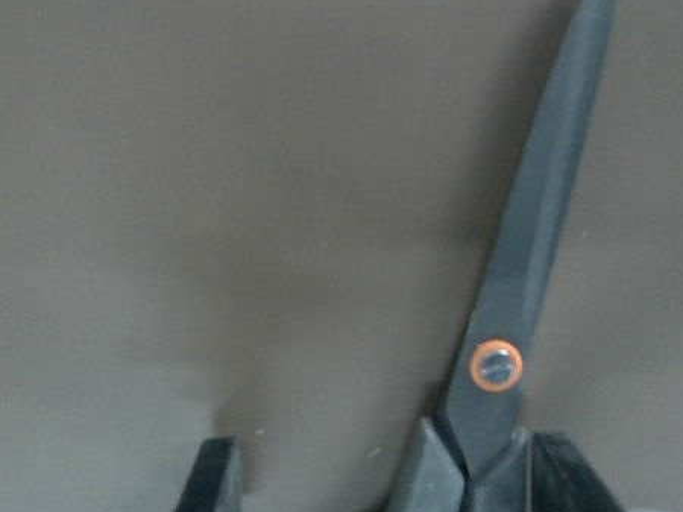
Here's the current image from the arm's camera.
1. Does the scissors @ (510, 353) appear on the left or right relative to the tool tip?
Right
